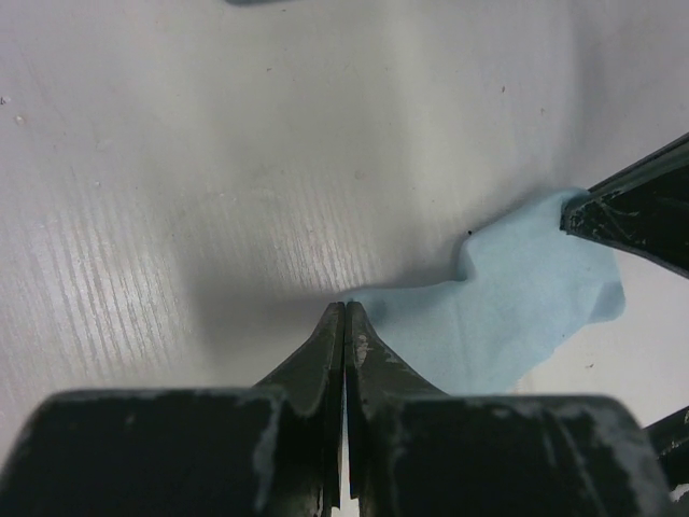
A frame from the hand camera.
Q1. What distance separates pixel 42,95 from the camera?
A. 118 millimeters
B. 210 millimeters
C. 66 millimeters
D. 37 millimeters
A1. A. 118 millimeters

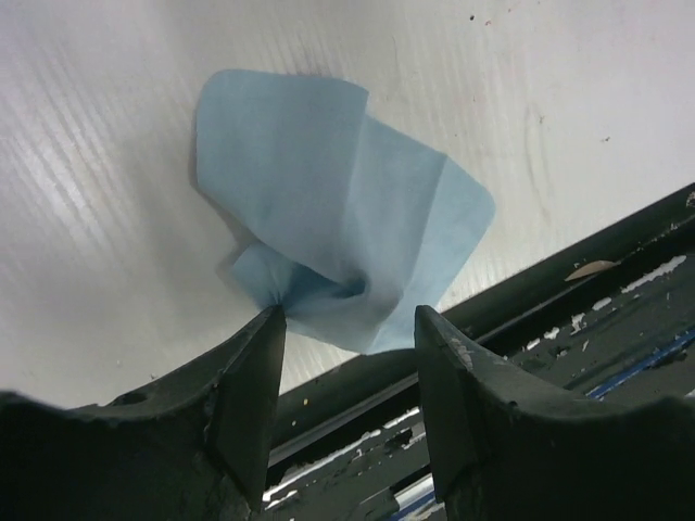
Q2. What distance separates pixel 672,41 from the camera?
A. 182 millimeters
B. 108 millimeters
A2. A. 182 millimeters

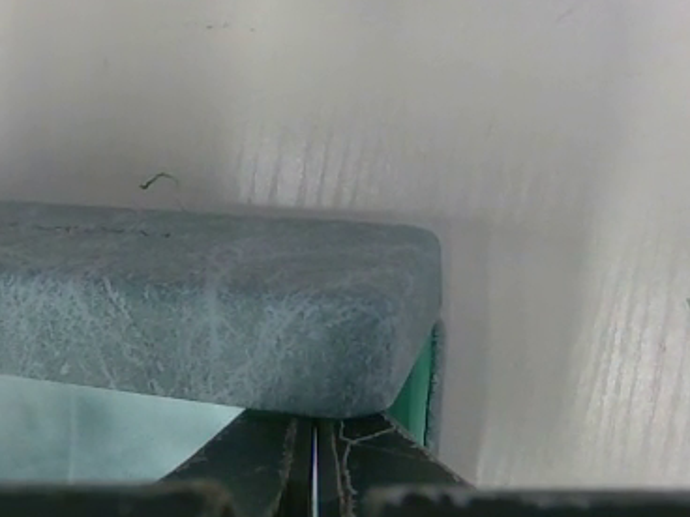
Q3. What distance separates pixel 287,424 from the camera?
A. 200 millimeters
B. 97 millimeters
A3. B. 97 millimeters

